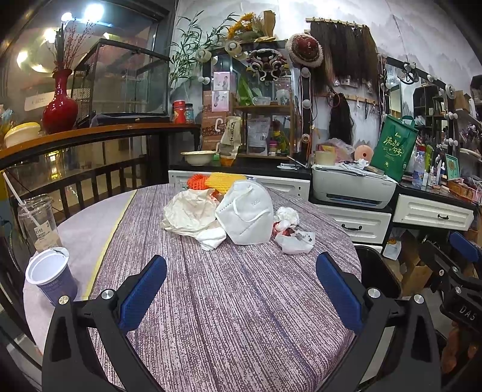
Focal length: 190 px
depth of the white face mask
324 millimeters.
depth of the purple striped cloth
185 millimeters.
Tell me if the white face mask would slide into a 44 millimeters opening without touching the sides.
No.
